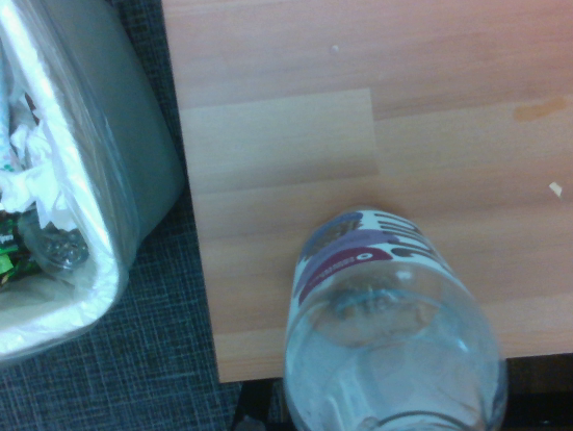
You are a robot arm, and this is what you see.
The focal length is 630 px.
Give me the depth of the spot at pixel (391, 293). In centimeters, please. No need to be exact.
18 cm from the camera.
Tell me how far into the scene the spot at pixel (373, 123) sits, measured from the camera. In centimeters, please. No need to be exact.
I'd say 30 cm.
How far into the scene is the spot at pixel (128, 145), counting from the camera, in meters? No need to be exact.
Its depth is about 0.52 m.
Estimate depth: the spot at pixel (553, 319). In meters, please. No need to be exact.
It's 0.31 m away.
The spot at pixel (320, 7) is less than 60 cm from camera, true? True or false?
True.
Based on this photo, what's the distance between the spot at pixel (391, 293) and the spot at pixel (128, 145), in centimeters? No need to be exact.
roughly 38 cm
